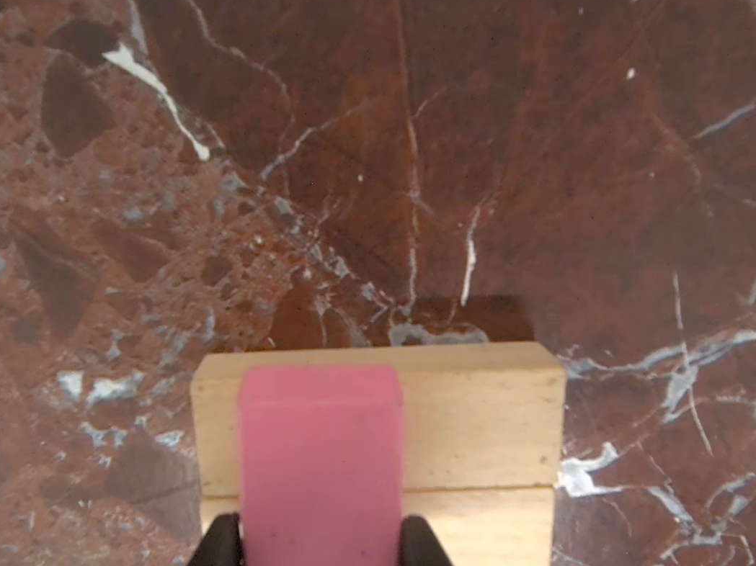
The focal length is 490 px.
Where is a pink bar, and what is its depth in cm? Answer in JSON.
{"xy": [317, 415], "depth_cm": 8.2}
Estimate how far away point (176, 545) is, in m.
0.122
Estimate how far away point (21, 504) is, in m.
0.120
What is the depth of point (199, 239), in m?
0.105
